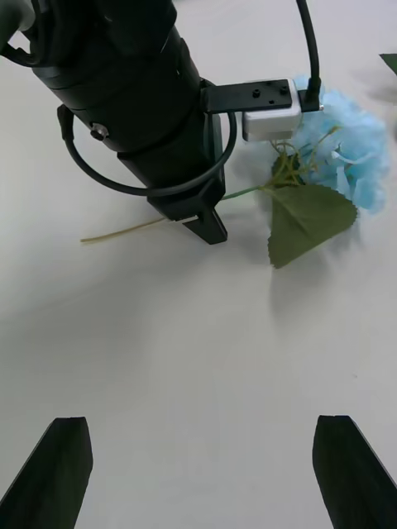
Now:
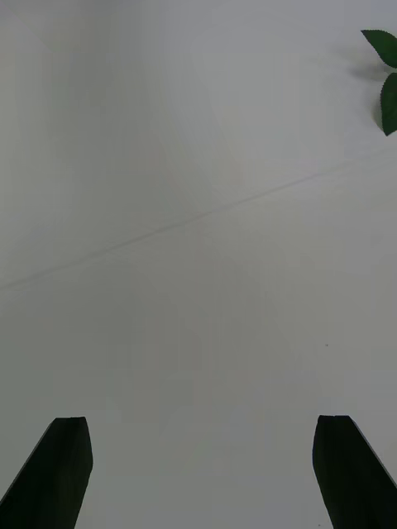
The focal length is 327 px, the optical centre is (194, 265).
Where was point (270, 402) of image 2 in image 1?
[296, 437]
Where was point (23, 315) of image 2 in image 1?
[43, 342]
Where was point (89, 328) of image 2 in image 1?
[109, 356]
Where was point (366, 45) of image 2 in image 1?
[384, 68]
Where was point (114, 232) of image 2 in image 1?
[134, 258]
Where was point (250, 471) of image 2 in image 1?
[277, 513]
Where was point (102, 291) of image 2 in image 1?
[122, 318]
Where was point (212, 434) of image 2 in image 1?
[236, 471]
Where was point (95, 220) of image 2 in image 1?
[115, 245]
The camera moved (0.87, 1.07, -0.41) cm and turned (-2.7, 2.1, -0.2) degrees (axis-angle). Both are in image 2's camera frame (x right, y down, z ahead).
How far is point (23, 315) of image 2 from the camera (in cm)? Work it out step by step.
Match in image 1: (43, 342)
Lens distortion: small
With the camera's turn undone = (43, 342) rotated by (2.7, -2.1, 0.2) degrees = (30, 327)
Disparity in y = 327 - 315 = 12 px
Pixels from centre = 327 - 265 = 62 px
Depth = (focal length × move down - pixels from centre × move ahead) / disparity = (327 × 1.07 - 62 × (-0.41)) / 12 = (349.89 - (-25.42)) / 12 = 375.31 / 12 = 31.3 cm
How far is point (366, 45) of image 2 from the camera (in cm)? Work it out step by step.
Match in image 1: (384, 68)
Lens distortion: small
With the camera's turn undone = (384, 68) rotated by (2.7, -2.1, 0.2) degrees = (374, 51)
Disparity in x = 374 - 366 = 8 px, too small to triangulate
Depth by eye ≈ 40.0 cm
